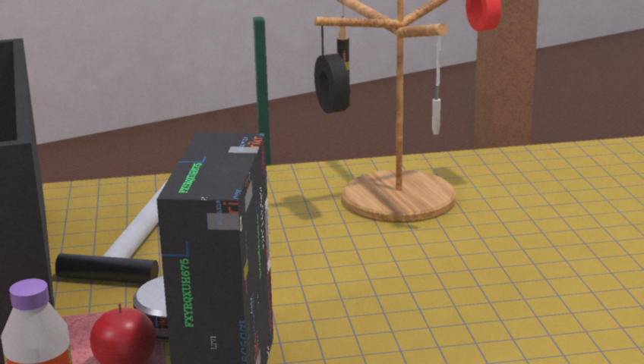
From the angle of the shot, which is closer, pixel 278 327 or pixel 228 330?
pixel 228 330

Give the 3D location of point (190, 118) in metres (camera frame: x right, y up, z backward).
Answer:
(-0.505, 0.243, -4.097)

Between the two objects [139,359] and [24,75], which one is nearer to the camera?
[139,359]

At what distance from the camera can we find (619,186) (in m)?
1.391

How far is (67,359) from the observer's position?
2.922ft

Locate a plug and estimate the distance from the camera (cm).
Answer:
(436, 112), 121.5 cm

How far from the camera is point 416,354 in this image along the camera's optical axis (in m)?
1.022

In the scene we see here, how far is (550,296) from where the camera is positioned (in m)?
1.121

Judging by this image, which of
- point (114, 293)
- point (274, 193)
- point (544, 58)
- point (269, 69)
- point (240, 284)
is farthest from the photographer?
point (544, 58)

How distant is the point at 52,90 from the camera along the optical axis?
3.830m

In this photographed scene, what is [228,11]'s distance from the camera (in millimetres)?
4071

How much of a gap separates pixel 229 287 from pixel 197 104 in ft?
10.898

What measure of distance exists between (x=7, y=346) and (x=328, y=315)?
0.347 metres

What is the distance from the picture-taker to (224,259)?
853 mm

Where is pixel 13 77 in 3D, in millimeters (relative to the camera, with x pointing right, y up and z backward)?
(-372, 126, -1288)

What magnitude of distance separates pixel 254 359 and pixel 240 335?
58mm

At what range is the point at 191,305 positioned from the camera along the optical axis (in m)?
0.873

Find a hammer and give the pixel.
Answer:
(117, 255)

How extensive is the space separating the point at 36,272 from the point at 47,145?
2.963 m
